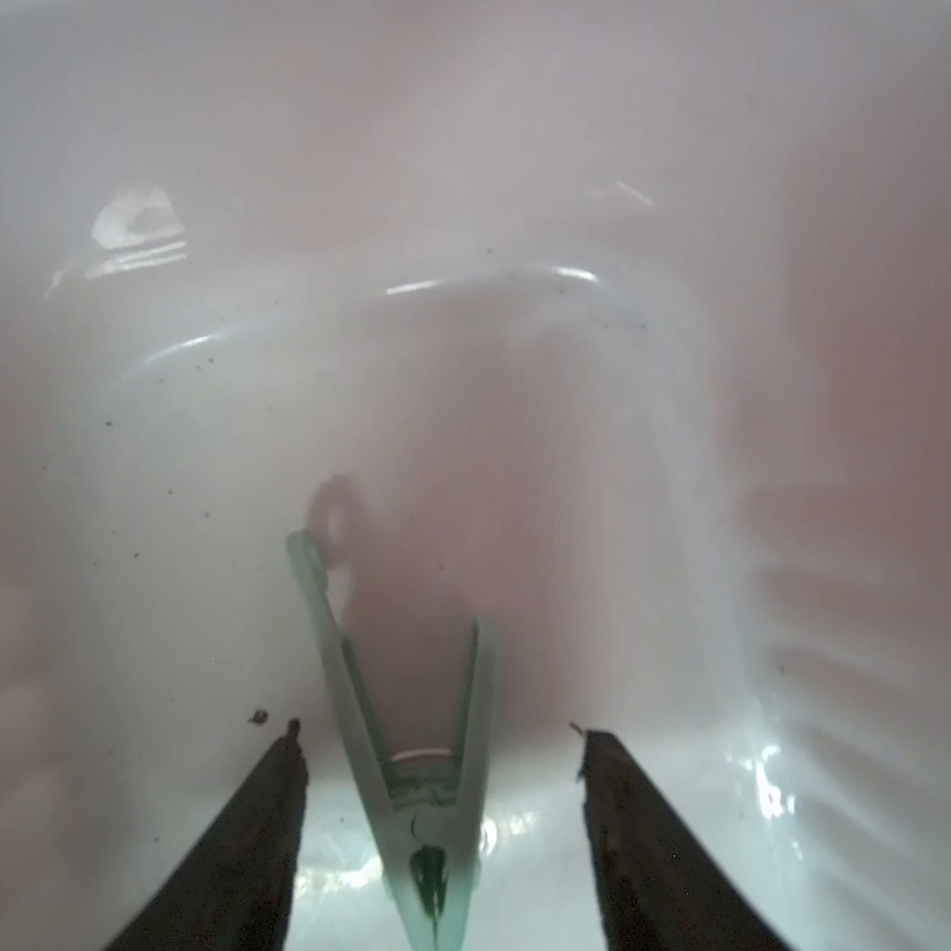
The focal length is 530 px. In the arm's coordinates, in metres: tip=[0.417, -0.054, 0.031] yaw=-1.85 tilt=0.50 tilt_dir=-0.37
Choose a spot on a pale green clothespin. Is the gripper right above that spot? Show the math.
Pale green clothespin: pixel (346, 659)
Spot straight below the gripper: (437, 735)
Gap right in the picture ≈ -0.018 m
Gap up in the picture ≈ 0.016 m
Picture right, in the arm's axes = (cos(yaw), sin(yaw)) = (cos(-1.85), sin(-1.85)) = (-0.276, -0.961)
Picture up, in the arm's axes = (-sin(yaw), cos(yaw)) = (0.961, -0.276)
Move = gap right · picture right + gap up · picture up = -0.018 · (-0.276, -0.961) + 0.016 · (0.961, -0.276) = (0.020, 0.013) m
Target = tip + move = (0.417, -0.054) + (0.020, 0.013) = (0.437, -0.041) m
Distance to move = √(0.020² + 0.013²) = 0.024 m
Lined up (within 0.02 m)? 0.024 ≥ 0.02, so no
